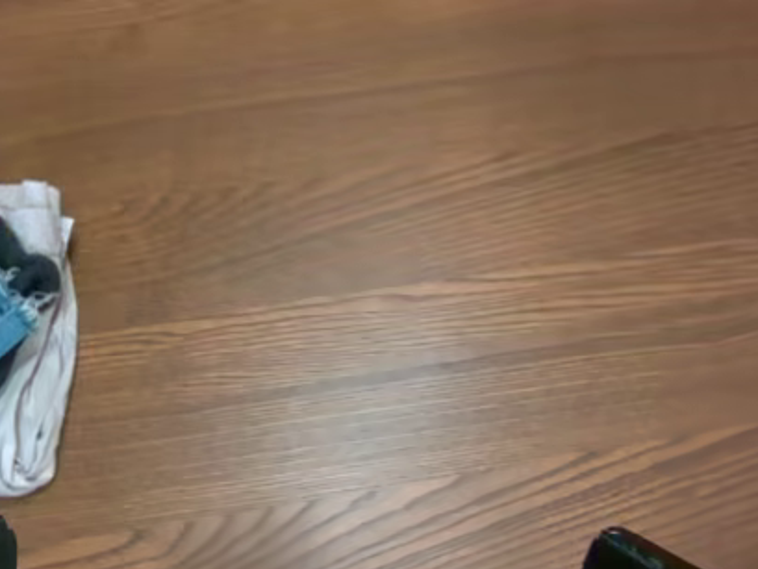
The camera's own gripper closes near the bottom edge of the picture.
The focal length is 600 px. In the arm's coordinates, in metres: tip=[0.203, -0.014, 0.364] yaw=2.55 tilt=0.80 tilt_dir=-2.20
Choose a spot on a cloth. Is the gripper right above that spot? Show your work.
Cloth: pixel (2, 456)
Spot straight below the gripper: (282, 550)
Offset right in the image ≈ -0.201 m
Offset up in the image ≈ 0.060 m
Image right, in the arm's axes = (cos(yaw), sin(yaw)) = (cos(2.55), sin(2.55)) = (-0.830, 0.558)
Image up, in the arm's axes = (-sin(yaw), cos(yaw)) = (-0.558, -0.830)
Move = offset right · image right + offset up · image up = -0.201 · (-0.830, 0.558) + 0.060 · (-0.558, -0.830) = (0.133, -0.162) m
Target = tip + move = (0.203, -0.014) + (0.133, -0.162) = (0.336, -0.176) m
Distance to move = √(0.133² + (-0.162)²) = 0.210 m
Lined up (within 0.02 m)? 0.210 ≥ 0.02, so no
